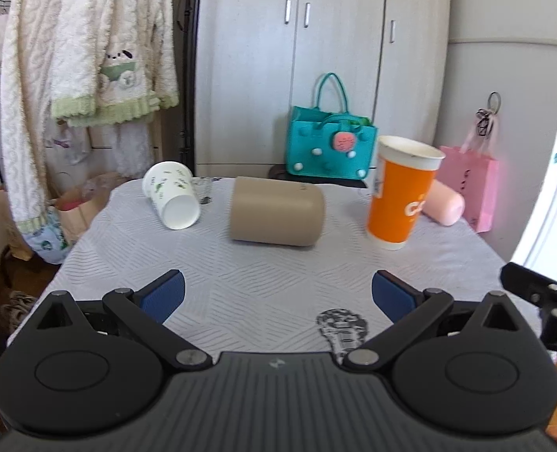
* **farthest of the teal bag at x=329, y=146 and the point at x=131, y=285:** The teal bag at x=329, y=146
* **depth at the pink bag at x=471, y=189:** 88.0 cm
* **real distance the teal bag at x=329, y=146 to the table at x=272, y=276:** 71.1 cm
